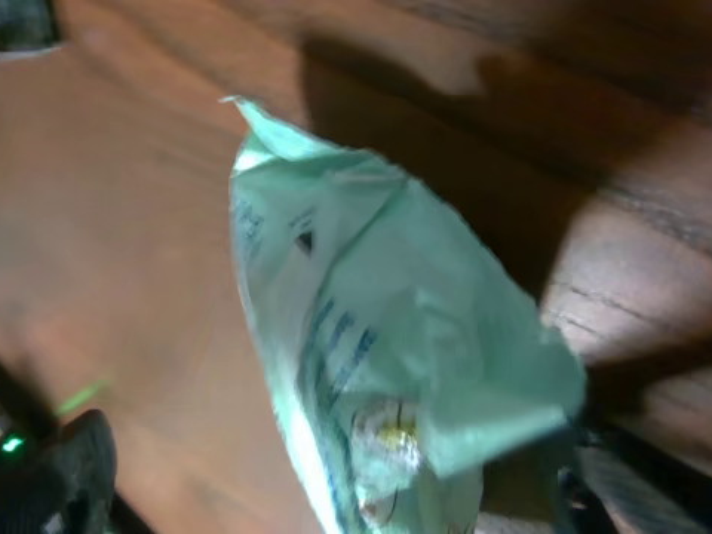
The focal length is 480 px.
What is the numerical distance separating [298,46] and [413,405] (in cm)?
7.1

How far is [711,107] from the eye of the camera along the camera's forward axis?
0.213 feet

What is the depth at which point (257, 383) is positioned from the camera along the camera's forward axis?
164 millimetres

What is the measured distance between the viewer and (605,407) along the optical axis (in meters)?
0.093

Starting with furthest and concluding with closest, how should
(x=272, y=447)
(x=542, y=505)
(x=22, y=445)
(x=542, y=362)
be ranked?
(x=22, y=445)
(x=272, y=447)
(x=542, y=505)
(x=542, y=362)

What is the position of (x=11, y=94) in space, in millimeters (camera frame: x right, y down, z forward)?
(-139, -70, 180)

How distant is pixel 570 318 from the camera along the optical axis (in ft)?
0.291

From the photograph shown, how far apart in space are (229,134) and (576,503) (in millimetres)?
106

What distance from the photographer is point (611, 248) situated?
0.260ft

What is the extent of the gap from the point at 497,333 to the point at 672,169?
0.034 metres

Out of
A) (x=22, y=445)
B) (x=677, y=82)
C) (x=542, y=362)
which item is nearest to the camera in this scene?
(x=677, y=82)

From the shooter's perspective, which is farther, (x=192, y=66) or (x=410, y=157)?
(x=192, y=66)

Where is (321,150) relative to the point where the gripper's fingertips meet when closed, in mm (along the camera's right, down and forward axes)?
(3, -58, 2)

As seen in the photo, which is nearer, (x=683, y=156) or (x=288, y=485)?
(x=683, y=156)

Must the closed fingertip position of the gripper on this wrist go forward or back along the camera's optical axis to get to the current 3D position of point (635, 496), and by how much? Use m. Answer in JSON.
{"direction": "back", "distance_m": 0.023}

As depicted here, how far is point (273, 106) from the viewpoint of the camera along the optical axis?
0.105 meters

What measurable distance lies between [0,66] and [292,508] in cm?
21.2

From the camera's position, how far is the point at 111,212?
173 millimetres

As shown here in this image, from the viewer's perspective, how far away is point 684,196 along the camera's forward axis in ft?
0.233

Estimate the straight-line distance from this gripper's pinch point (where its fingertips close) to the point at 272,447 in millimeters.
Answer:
95

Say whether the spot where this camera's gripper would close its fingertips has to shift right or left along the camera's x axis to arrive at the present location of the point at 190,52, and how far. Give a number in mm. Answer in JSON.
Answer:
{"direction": "left", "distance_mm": 30}

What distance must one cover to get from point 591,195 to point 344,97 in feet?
0.155

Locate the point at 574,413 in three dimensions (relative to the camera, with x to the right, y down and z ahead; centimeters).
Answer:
(3.8, 2.6, 8.8)

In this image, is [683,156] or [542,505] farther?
[542,505]

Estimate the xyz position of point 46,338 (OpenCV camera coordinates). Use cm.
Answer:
(-21.8, 5.1, 31.8)

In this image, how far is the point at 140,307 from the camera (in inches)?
7.73
